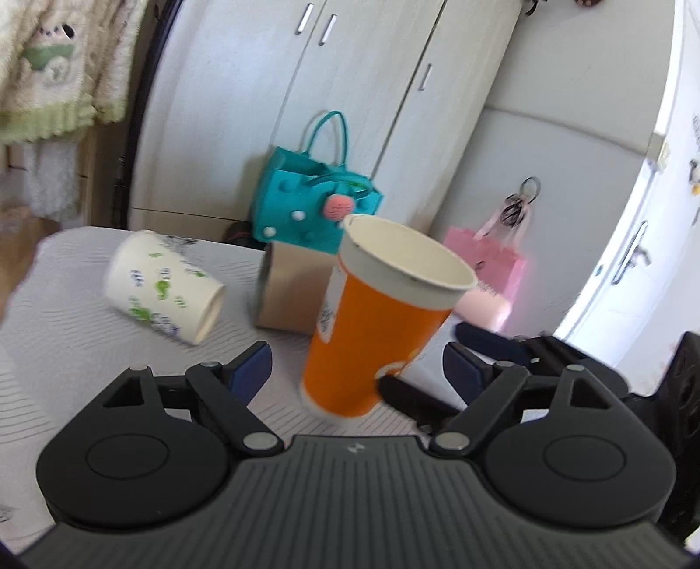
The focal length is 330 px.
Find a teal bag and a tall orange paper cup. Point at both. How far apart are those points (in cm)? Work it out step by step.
Teal bag: at (295, 186), depth ~ 70.0 cm
Tall orange paper cup: at (394, 285), depth ~ 15.8 cm
Offset across the image ~ 24.3 cm
Depth offset = 70.0 - 15.8 = 54.2 cm
Total distance = sqrt(offset across the image**2 + depth offset**2) = sqrt(24.3**2 + 54.2**2) = 59.4 cm
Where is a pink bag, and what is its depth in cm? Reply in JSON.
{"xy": [497, 261], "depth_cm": 89.0}
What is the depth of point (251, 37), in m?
0.618
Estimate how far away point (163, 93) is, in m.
0.598
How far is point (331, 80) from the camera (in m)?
0.775
